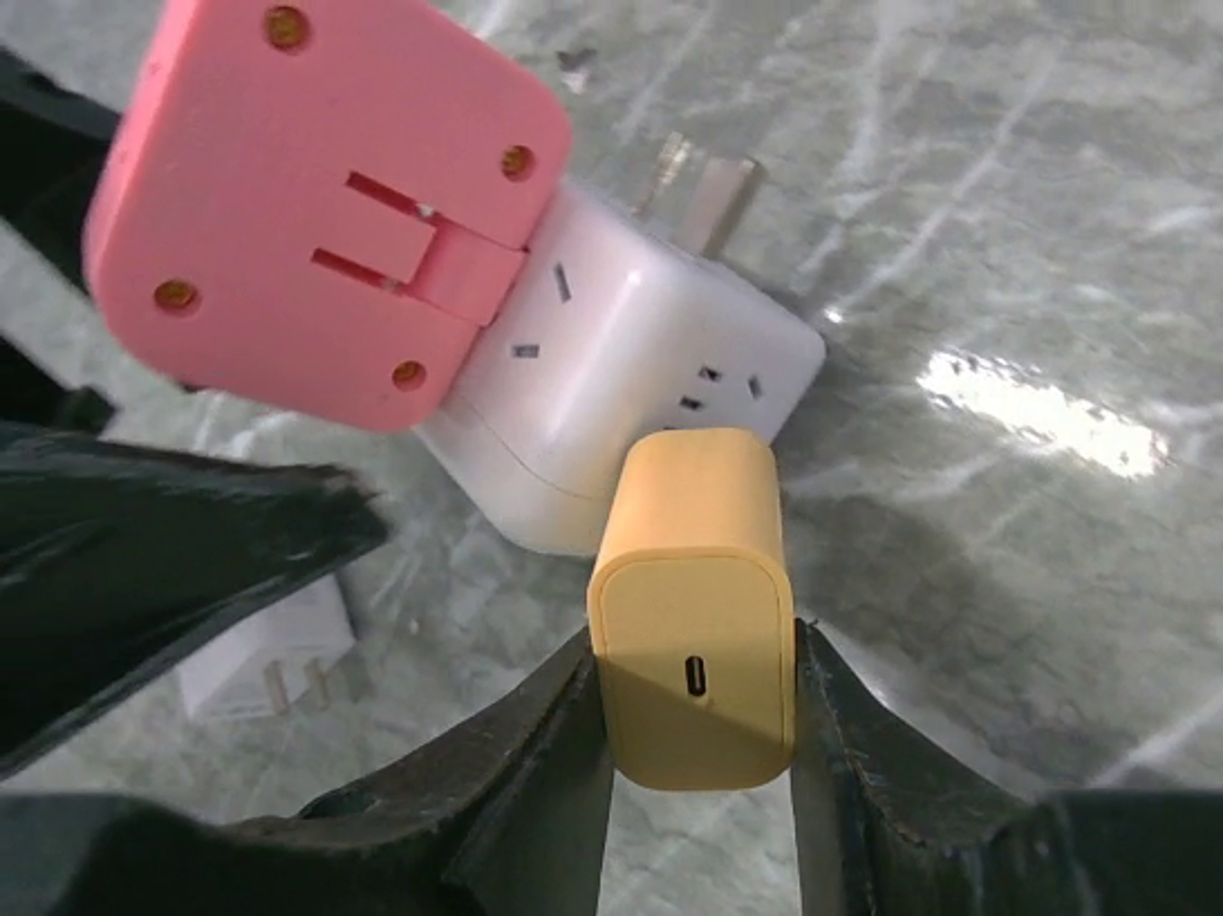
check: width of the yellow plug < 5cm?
yes

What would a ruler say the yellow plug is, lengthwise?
about 5.6cm

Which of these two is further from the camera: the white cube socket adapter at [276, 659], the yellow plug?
the white cube socket adapter

